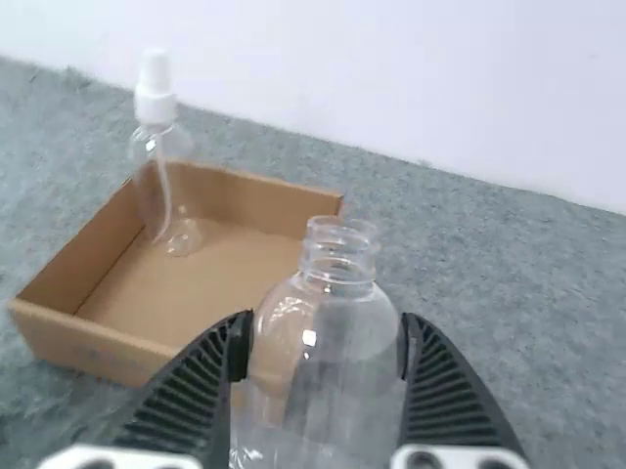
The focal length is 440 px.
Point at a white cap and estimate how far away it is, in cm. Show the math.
Location: (155, 98)
Edge pixels: (155, 48), (155, 123)
Span in pixels = 123 - 48 = 75 px
Actual span ~ 4.2 cm
Depth = focal length * actual span / span in pixels = 440 * 4.2 / 75 = 24.6 cm
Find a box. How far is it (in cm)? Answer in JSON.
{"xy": [113, 307], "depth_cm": 29.8}
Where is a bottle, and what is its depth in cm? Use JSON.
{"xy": [161, 146], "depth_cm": 28.0}
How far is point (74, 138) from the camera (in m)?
0.431
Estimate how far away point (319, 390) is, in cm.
11.6
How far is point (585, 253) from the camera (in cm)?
38.1
